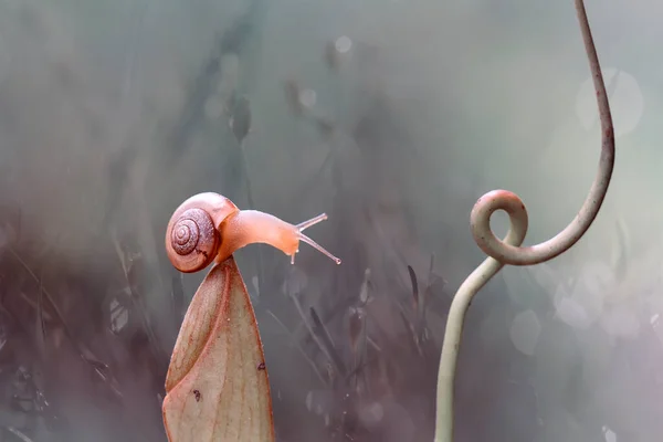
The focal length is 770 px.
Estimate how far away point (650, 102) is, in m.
0.139
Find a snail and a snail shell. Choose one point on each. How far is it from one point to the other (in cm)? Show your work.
Snail: at (228, 232), depth ≈ 11.0 cm
Snail shell: at (197, 231), depth ≈ 10.8 cm
Difference across the image ≈ 0.4 cm
Depth difference = 11.0 - 10.8 = 0.2 cm
Straight-line distance = √(difference across the image² + depth difference²) = √(0.4² + 0.2²) = 0.4 cm
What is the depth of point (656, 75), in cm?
13.9
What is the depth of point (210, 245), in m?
0.108
